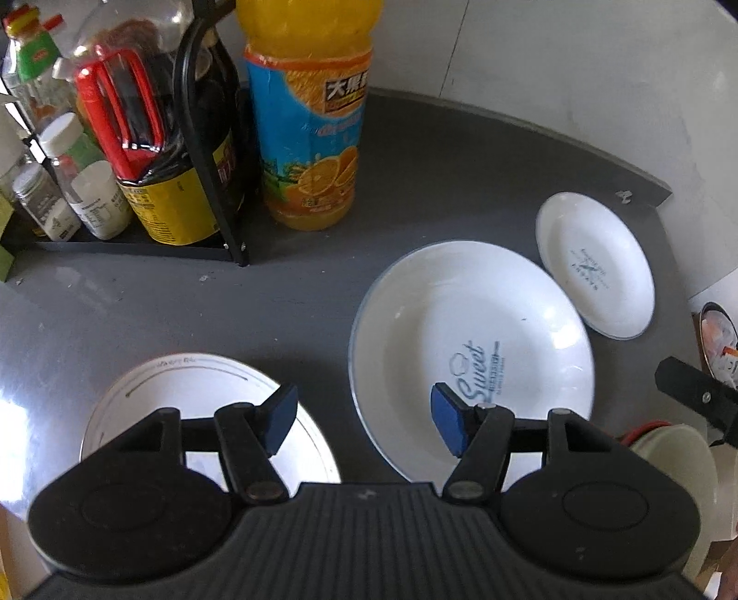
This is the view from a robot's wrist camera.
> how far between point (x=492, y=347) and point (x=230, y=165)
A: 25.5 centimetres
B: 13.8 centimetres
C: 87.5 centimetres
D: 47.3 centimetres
A: 25.5 centimetres
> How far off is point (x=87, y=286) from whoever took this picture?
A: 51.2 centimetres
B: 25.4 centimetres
B: 25.4 centimetres
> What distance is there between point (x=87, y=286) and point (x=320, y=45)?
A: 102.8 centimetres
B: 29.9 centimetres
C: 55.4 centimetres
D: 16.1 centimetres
B: 29.9 centimetres
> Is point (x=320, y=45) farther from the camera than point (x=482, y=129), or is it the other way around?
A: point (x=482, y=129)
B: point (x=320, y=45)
A: point (x=482, y=129)
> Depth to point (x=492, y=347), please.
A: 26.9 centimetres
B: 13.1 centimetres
A: 26.9 centimetres
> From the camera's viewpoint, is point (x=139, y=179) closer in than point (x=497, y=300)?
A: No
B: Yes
B: Yes
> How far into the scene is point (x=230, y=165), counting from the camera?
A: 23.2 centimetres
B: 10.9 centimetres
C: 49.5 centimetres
A: 23.2 centimetres
